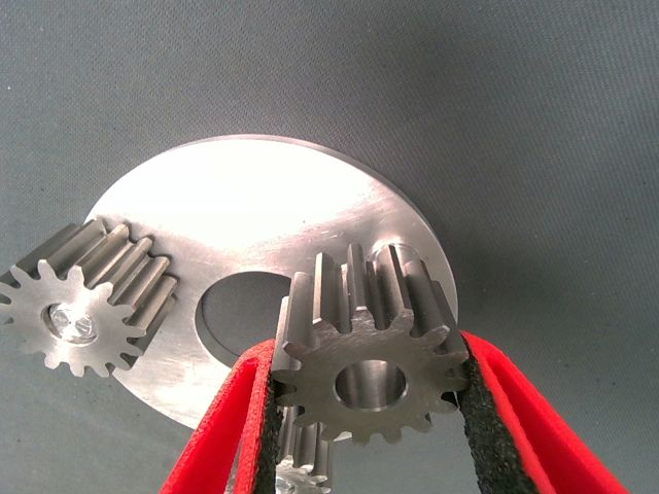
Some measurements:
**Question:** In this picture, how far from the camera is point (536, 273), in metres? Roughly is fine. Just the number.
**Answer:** 0.14

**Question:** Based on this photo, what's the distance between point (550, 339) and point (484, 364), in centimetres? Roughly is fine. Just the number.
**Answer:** 9

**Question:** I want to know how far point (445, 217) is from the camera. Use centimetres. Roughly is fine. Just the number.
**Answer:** 13

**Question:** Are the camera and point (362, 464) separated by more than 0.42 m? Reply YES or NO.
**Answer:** NO

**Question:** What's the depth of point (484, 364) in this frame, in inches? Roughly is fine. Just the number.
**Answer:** 3

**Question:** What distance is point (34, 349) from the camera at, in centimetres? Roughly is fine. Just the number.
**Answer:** 11

